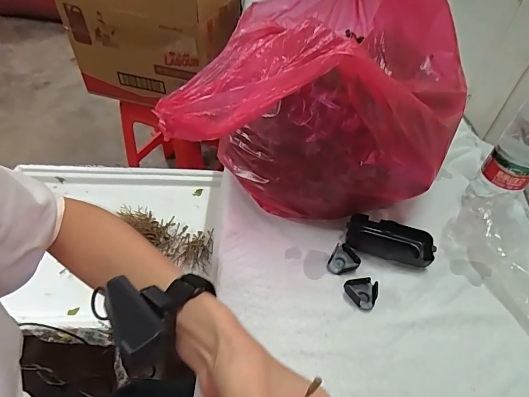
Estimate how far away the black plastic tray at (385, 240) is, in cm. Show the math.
Edges: (347, 228), (434, 253)
Physical size ≈ 11.9 cm
Size in the image = √((434 - 347)² + (253 - 228)²) = 91 px
Focal length ≈ 350 px
Depth = focal length × physical size / size in the image = 350 × 11.9 / 91 = 45.8 cm
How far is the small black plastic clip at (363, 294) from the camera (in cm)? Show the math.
Edges: (343, 291), (378, 291)
Physical size ≈ 4.0 cm
Size in the image = 378 - 343 = 35 px
Depth = focal length × physical size / size in the image = 350 × 4.0 / 35 = 40.0 cm
